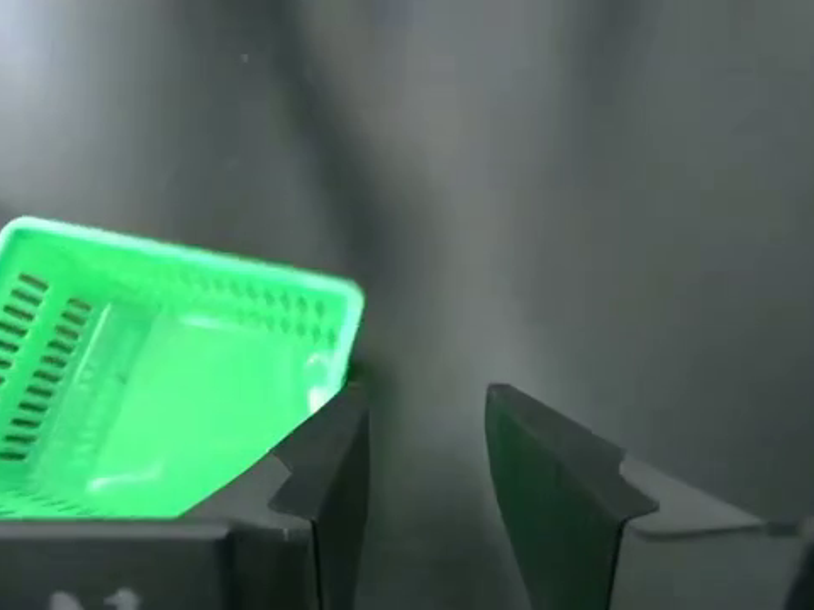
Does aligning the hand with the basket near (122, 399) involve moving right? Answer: No
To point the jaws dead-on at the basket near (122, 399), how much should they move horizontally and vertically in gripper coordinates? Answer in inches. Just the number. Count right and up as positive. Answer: (-5.0, -2.6)
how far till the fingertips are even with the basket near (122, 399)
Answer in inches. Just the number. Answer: 4.8
